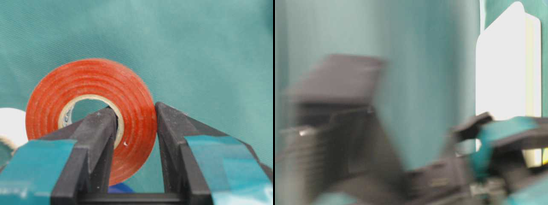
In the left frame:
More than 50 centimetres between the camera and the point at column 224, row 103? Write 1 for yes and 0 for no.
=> 0
